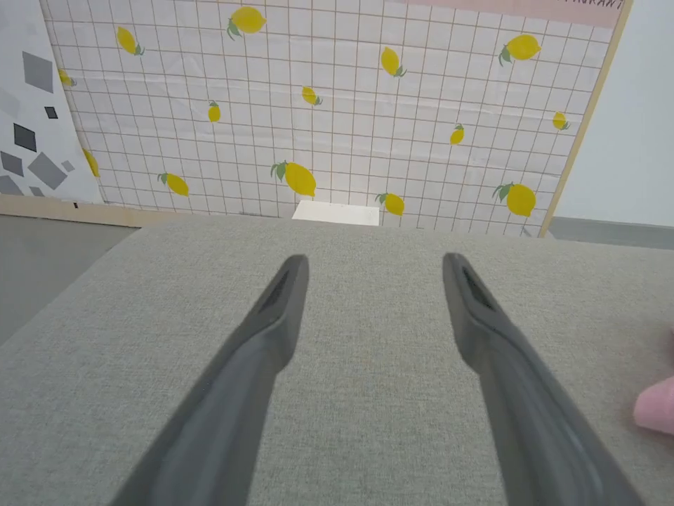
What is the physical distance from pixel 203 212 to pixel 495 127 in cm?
77.1

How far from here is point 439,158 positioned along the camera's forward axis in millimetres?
812

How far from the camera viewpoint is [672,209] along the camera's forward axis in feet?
3.242

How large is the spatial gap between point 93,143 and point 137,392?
89.8cm

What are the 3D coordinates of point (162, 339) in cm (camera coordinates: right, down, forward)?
(-13.1, 6.5, 26.9)

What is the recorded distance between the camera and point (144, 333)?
0.275 m

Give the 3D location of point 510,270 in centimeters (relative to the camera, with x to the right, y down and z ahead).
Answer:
(17.5, 1.8, 34.1)

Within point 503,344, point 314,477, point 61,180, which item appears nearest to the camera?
point 503,344

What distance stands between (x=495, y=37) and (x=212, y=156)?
0.695 m

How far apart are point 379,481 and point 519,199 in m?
0.828

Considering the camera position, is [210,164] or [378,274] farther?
[210,164]

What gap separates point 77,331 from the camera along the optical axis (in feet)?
0.922

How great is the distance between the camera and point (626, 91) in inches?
32.66

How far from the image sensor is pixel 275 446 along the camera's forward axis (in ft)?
0.662

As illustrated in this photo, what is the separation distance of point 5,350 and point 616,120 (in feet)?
4.125

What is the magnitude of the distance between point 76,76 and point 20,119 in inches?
8.39

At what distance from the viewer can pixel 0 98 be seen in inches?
33.10

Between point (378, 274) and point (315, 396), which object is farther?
point (378, 274)

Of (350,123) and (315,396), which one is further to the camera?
(350,123)

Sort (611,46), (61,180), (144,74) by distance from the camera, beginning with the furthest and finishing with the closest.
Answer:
(61,180) > (144,74) > (611,46)

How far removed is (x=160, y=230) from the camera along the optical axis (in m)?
0.414

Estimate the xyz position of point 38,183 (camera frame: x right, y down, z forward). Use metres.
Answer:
(-0.825, -0.193, 0.975)

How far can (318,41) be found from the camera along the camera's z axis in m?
0.706
